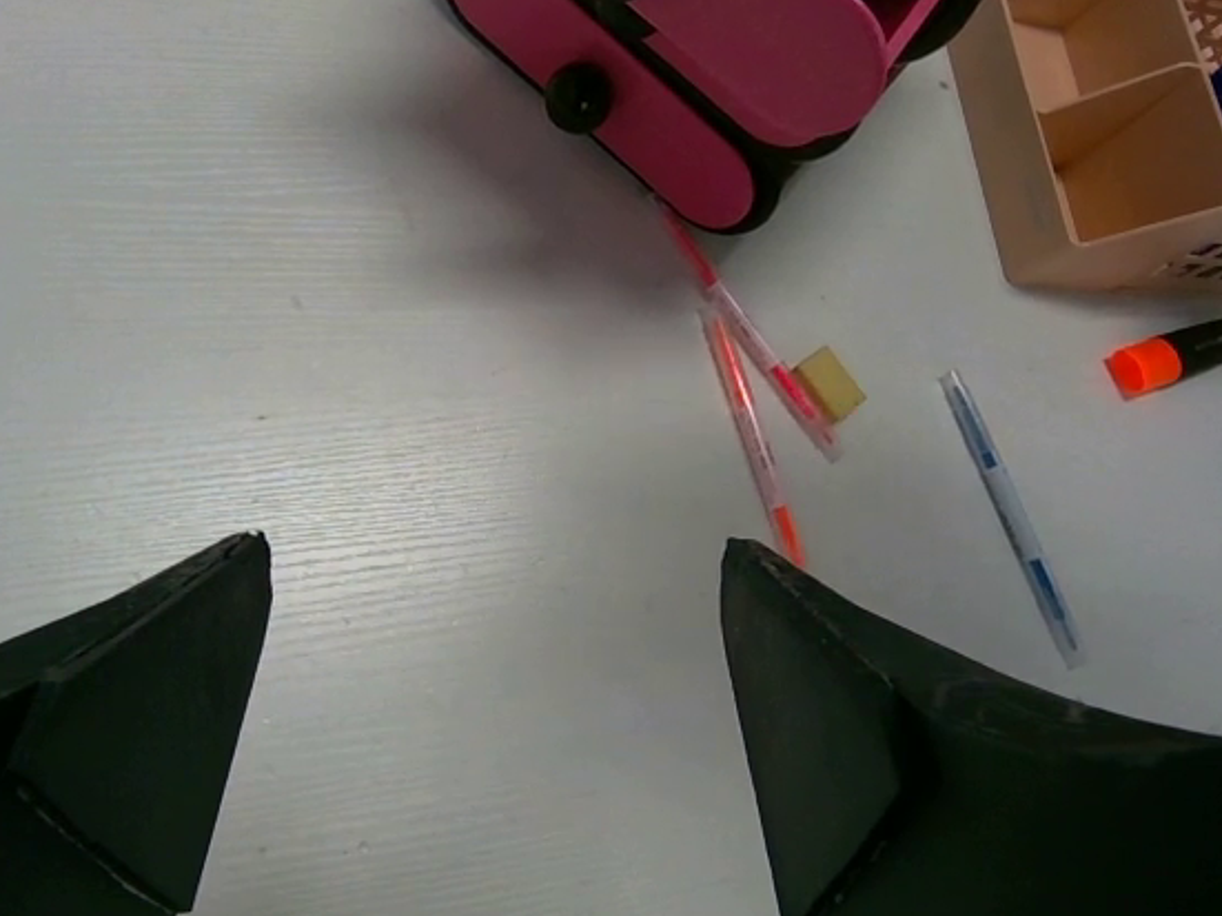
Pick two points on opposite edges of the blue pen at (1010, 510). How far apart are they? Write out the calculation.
Physical span: about 15.4 cm
Edges: (949, 373), (1079, 664)
Apparent span = sqrt((1079 - 949)^2 + (664 - 373)^2) = 319 px
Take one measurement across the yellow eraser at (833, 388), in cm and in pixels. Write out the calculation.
Physical span: about 3.4 cm
Edges: (809, 356), (853, 414)
Apparent span = sqrt((853 - 809)^2 + (414 - 356)^2) = 73 px
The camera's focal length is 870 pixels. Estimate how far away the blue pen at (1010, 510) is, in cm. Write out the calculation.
Distance = focal length * physical span / apparent span = 870 * 15.4 / 319 = 42.0 cm
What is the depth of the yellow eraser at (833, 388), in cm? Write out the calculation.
Distance = focal length * physical span / apparent span = 870 * 3.4 / 73 = 40.5 cm
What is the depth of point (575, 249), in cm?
40.2
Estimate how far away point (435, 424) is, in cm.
35.8
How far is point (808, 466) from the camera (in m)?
0.404
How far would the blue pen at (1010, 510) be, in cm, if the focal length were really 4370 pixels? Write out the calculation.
Distance = focal length * physical span / apparent span = 4370 * 15.4 / 319 = 211.0 cm
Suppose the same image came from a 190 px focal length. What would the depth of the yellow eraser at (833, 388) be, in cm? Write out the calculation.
Distance = focal length * physical span / apparent span = 190 * 3.4 / 73 = 8.8 cm
